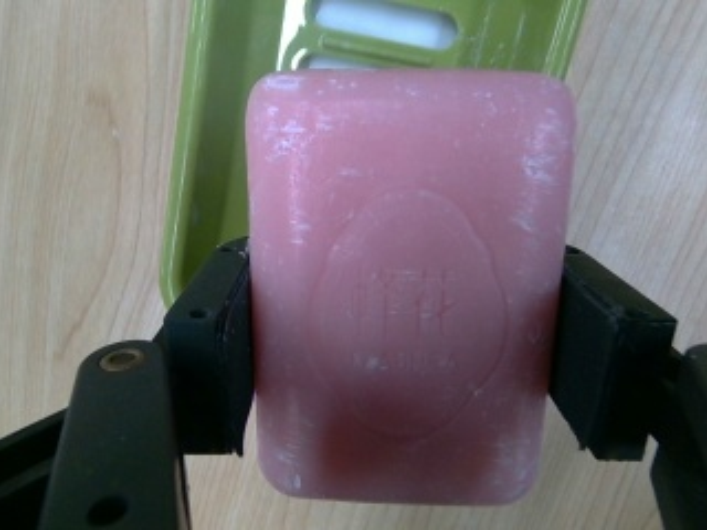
1. closer to camera: the surface at (604, 469) or the green slotted soap dish at (219, 133)? If something is missing from the image, reply 'skip'.
The green slotted soap dish at (219, 133).
